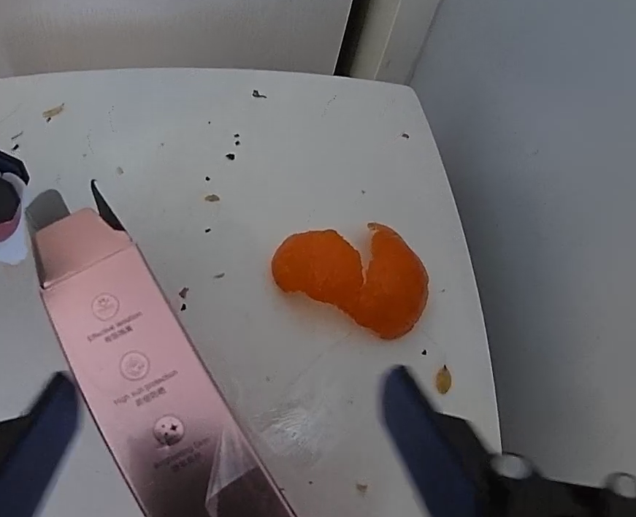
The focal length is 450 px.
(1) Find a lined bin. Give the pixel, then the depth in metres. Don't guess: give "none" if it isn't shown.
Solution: none
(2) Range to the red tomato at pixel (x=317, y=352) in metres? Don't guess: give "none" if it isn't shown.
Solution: none
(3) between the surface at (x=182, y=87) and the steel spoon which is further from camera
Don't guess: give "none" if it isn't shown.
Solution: none
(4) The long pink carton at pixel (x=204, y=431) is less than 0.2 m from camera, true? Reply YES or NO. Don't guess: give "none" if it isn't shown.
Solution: YES
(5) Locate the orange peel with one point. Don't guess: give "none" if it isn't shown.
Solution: (x=354, y=285)
